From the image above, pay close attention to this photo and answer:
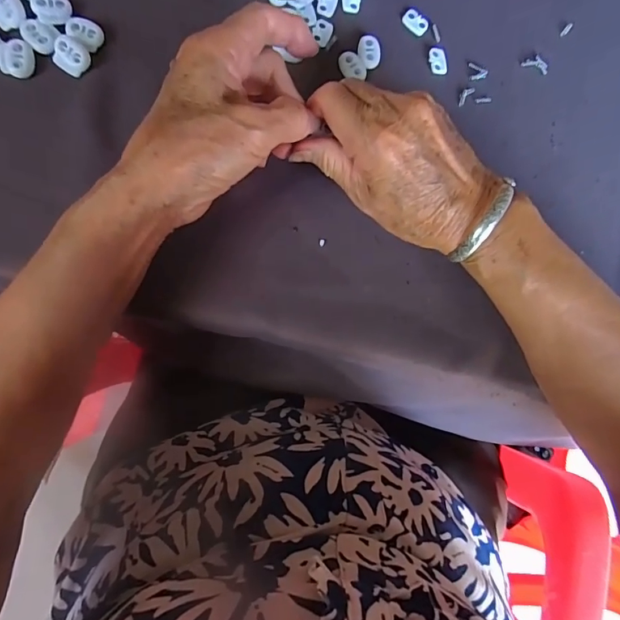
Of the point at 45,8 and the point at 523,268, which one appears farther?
the point at 45,8

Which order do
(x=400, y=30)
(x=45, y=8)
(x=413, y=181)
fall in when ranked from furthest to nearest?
(x=400, y=30), (x=45, y=8), (x=413, y=181)

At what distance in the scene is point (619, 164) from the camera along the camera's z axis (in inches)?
12.85

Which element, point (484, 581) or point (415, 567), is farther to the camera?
point (484, 581)

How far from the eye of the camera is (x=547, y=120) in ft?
1.064

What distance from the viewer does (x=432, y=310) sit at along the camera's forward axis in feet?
0.937

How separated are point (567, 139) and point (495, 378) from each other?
187 millimetres

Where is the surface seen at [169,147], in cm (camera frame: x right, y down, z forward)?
(-6.5, -7.5, 19.8)

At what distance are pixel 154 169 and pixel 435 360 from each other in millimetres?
207

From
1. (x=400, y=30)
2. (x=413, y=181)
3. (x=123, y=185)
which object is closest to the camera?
(x=123, y=185)

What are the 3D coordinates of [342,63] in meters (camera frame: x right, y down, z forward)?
(0.022, -0.170, 0.297)

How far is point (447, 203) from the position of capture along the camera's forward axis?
23.8 centimetres

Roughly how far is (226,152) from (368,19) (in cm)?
18.4

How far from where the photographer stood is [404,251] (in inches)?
11.59

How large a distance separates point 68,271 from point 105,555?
0.195m

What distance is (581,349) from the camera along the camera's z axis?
0.810 feet

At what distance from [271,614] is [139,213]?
18.7 centimetres

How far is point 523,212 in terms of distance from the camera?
0.804ft

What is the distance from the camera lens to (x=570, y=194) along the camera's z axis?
32.0cm

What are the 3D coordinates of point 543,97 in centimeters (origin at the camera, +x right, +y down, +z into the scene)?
(17.6, -16.1, 32.6)

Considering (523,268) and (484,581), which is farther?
(484,581)

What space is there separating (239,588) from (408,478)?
0.446 ft

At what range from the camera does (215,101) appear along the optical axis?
207 millimetres
